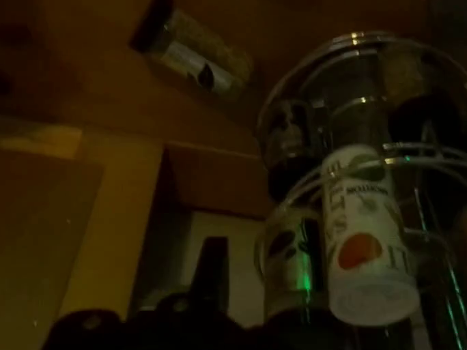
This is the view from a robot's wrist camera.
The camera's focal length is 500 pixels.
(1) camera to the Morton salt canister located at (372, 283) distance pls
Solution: 22.1cm
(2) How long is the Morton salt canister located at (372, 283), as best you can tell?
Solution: 7.8cm
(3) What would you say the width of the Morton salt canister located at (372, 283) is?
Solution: 3.7cm
